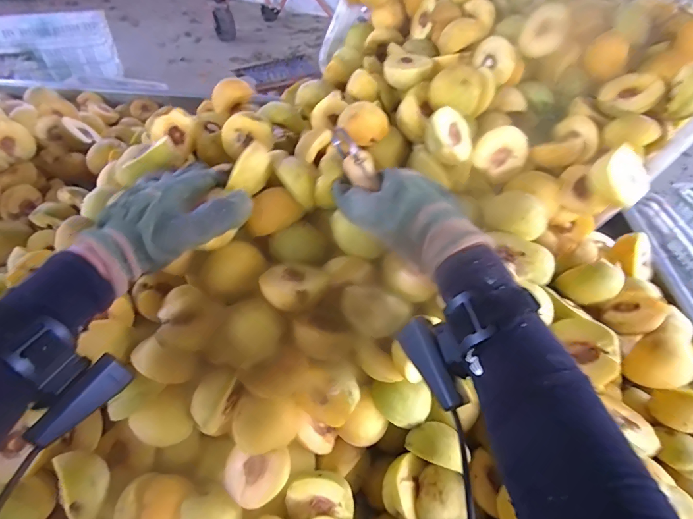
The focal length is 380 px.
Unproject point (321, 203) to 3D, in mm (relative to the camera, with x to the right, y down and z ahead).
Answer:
(-24, -54, 370)

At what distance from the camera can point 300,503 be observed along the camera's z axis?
0.343m

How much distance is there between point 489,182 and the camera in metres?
0.451

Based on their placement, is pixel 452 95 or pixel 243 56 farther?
pixel 243 56

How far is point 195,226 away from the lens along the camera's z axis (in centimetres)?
32.2

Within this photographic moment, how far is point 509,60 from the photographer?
477 millimetres

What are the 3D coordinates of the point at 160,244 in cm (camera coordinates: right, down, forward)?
(-15.1, -1.3, 31.0)

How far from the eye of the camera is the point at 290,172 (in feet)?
1.201

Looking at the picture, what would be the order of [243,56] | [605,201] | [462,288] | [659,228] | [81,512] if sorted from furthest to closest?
[243,56]
[659,228]
[605,201]
[81,512]
[462,288]

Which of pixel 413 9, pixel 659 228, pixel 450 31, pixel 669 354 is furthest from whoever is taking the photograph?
pixel 659 228

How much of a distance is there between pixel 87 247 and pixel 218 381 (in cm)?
15.1

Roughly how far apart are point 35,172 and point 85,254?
1.294ft

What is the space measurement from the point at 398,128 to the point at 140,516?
1.511ft

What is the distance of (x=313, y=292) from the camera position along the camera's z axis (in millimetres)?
321

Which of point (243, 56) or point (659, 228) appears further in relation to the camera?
point (243, 56)

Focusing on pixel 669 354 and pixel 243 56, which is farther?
pixel 243 56

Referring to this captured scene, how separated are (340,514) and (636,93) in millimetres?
557

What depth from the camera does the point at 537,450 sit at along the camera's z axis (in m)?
0.203

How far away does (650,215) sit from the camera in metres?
0.968

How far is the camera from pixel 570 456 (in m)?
0.191

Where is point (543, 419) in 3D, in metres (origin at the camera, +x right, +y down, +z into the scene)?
(0.106, 0.086, 0.206)

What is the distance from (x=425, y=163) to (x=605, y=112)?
0.230m

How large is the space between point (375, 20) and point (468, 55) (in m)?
0.191
